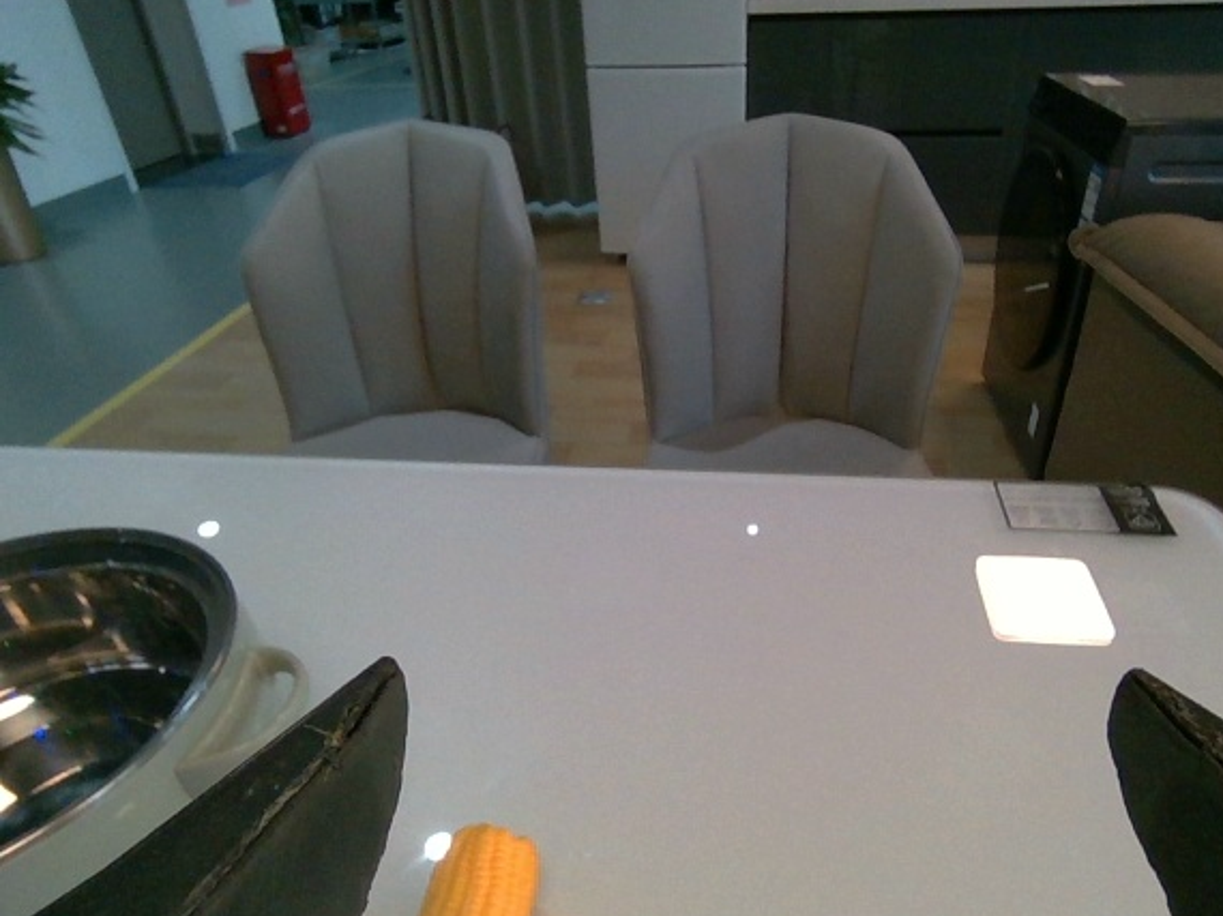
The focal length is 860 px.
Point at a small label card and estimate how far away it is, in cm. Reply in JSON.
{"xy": [1033, 505], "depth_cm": 75.6}
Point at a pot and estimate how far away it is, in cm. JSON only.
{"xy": [140, 687], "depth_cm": 48.5}
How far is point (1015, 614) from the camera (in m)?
0.637
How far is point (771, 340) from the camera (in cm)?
126.8
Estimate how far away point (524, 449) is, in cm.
136.2
